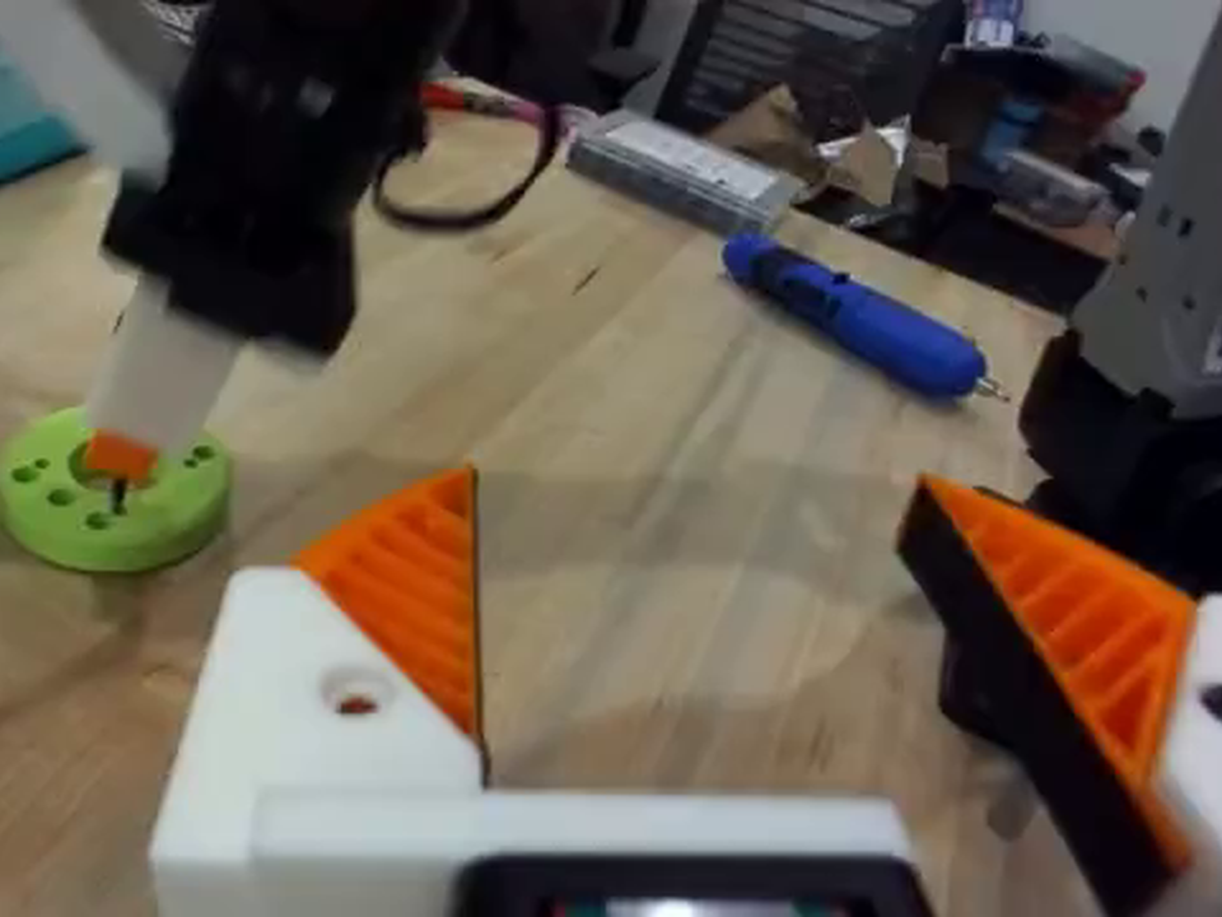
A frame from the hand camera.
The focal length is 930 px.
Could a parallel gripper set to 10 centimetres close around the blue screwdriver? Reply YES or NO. YES
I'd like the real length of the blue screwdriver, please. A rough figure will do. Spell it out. Twenty-three centimetres
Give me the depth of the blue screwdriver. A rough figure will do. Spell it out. Sixty-four centimetres
